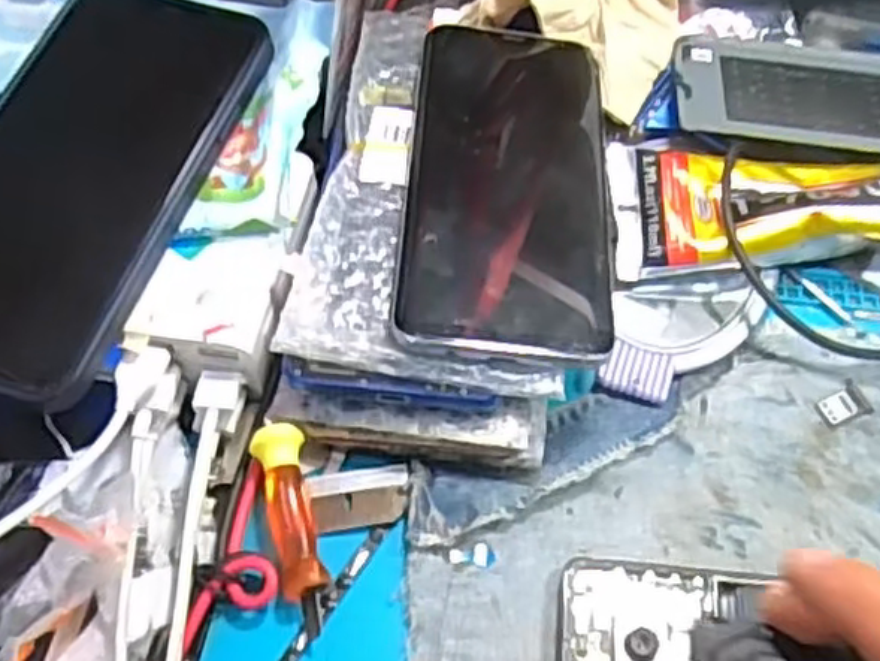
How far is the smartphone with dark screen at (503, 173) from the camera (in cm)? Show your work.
Edges: (505, 30), (505, 355)
Physical size: about 11.9 cm
Size in the image = 355 - 30 = 325 px
Focal length: about 950 px
Depth = focal length * physical size / size in the image = 950 * 11.9 / 325 = 34.8 cm
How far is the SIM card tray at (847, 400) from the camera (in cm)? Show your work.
Edges: (823, 422), (863, 393)
Physical size: about 1.8 cm
Size in the image = sqrt((863 - 823)^2 + (422 - 393)^2) = 49 px
Depth = focal length * physical size / size in the image = 950 * 1.8 / 49 = 34.9 cm
